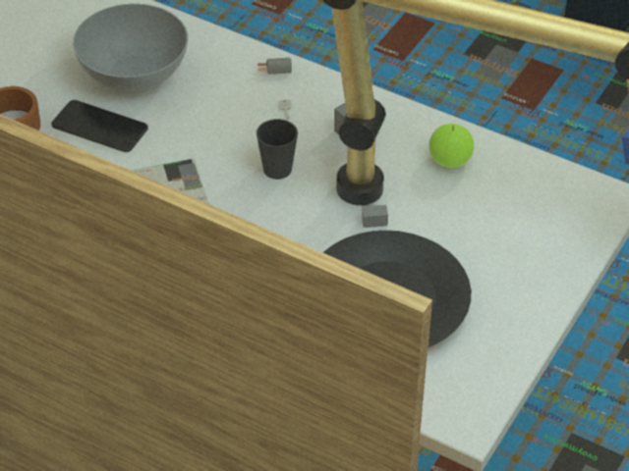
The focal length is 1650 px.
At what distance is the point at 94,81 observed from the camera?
2.816 meters

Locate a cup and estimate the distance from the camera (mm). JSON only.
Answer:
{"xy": [277, 147], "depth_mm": 2591}

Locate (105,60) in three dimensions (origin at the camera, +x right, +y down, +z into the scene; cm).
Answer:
(-36.0, -30.2, 284.2)

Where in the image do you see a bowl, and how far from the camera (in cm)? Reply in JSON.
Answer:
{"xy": [131, 46], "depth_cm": 286.4}

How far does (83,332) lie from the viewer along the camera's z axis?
6.814ft

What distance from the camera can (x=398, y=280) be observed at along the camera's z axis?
250.2 cm

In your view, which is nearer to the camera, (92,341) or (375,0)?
(92,341)

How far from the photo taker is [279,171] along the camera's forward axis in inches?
103.89

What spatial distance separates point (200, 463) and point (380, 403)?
38.9cm

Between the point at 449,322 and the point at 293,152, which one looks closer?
the point at 449,322

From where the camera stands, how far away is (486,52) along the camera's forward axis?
12.965 feet

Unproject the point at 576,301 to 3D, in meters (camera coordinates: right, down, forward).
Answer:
(0.394, 0.100, 2.480)

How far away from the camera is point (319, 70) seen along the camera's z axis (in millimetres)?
2841

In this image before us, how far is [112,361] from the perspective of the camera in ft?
6.845

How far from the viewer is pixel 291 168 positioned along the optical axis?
2655 mm

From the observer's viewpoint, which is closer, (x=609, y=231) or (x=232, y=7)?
(x=609, y=231)

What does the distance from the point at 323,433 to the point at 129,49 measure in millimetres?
1129

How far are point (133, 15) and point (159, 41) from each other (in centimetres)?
6.5

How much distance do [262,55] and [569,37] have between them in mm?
700
